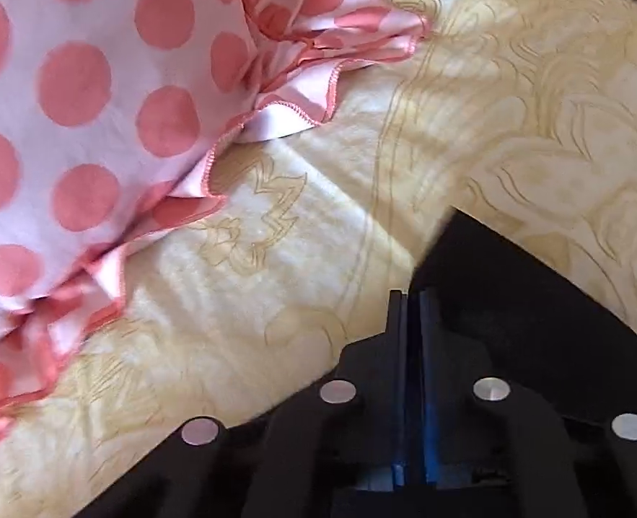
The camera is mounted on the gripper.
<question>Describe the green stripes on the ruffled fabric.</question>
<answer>The ruffled fabric has no green stripes; it is pale with pinkish-red polka dots.</answer>
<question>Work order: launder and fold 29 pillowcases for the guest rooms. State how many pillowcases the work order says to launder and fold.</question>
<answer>29 pillowcases</answer>
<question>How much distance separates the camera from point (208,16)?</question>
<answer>14.6 centimeters</answer>
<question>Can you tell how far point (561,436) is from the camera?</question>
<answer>5.9 centimeters</answer>
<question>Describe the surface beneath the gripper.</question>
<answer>It is a pale yellow cloth with a tan swirling, floral-like pattern, probably a bed sheet or cover.</answer>
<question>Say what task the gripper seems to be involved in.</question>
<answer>It seems to be handling or arranging a piece of fabric on a bed, though it isn't clearly holding anything yet.</answer>
